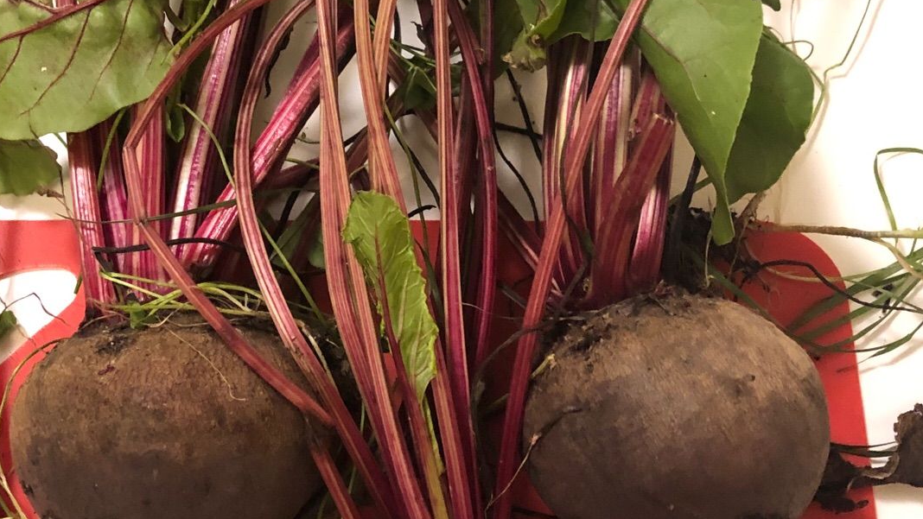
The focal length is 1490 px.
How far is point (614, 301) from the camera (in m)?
0.427
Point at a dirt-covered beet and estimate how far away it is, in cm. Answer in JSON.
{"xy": [159, 450], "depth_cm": 39.4}
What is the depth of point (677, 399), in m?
0.397
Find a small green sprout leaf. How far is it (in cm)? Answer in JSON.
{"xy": [394, 282], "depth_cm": 38.0}
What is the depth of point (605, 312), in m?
0.420
